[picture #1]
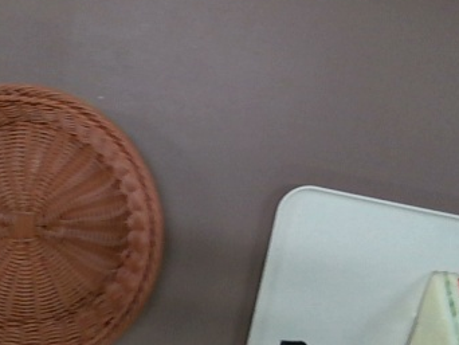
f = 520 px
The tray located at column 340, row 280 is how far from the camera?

23.1 inches

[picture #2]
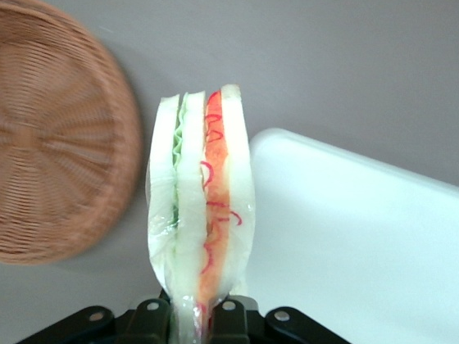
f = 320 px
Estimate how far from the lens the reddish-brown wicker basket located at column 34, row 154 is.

15.0 inches

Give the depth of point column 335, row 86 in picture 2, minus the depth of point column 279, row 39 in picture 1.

-7.5 inches

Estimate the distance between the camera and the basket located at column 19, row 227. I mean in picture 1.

21.0 inches

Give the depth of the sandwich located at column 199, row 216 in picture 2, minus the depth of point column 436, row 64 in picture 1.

-17.8 inches

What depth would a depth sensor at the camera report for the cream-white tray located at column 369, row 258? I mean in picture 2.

15.6 inches

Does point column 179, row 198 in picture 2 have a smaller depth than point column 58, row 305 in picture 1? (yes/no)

yes

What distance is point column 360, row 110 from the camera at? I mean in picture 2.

14.8 inches

